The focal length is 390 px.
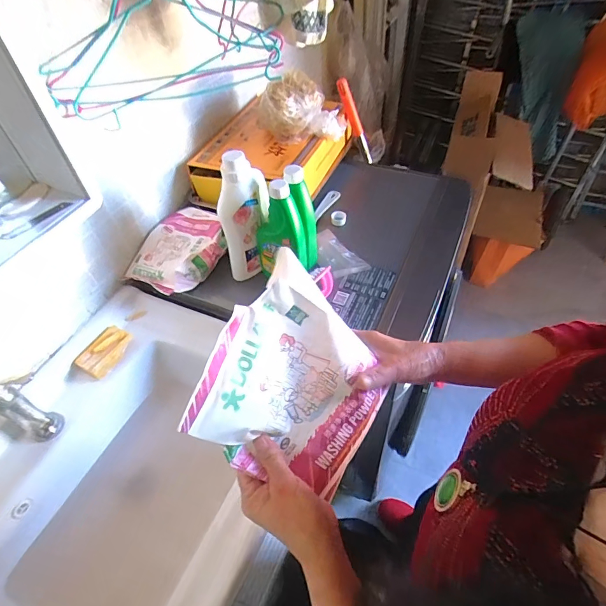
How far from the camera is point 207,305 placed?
30.45 inches

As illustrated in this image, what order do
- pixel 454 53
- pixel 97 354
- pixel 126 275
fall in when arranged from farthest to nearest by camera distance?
pixel 454 53 → pixel 126 275 → pixel 97 354

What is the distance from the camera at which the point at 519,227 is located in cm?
170.9

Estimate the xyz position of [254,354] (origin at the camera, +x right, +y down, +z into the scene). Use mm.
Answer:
(-45, 48, 359)

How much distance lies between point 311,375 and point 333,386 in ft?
0.083

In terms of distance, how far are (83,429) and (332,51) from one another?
1.311m

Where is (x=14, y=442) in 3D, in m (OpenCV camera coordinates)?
(-0.483, 0.233, 0.655)

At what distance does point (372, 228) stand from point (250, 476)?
944 millimetres

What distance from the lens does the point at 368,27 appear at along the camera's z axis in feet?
4.918

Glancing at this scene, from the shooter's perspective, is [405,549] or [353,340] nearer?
[353,340]

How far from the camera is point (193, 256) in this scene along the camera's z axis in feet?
2.493

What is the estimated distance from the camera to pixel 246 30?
2.181ft

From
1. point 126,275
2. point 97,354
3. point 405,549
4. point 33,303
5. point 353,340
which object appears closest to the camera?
point 353,340

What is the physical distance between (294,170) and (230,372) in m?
0.430

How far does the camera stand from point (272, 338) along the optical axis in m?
0.382

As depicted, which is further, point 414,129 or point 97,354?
point 414,129

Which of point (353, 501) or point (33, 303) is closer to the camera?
point (33, 303)

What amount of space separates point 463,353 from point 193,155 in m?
0.747

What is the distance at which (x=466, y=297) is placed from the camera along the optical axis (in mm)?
1931

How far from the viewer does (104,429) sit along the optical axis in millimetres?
711

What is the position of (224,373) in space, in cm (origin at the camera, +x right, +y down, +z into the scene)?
(-6.9, 6.2, 34.1)

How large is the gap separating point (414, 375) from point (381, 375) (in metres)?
0.048

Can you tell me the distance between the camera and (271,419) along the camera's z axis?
38.2cm
